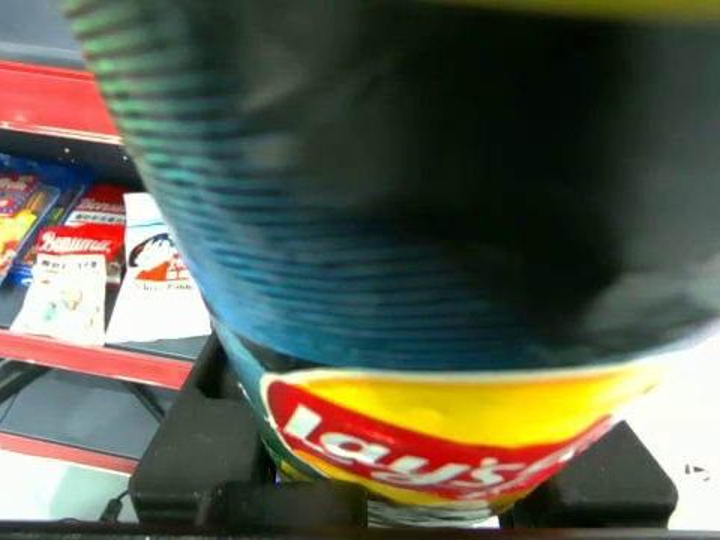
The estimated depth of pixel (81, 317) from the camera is six hundred twenty-six millimetres.
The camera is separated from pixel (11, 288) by six hundred forty-eight millimetres.
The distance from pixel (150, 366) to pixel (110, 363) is fifty-eight millimetres.
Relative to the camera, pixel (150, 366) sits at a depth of six hundred fifteen millimetres.
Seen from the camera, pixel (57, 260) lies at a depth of six hundred fifty-two millimetres.
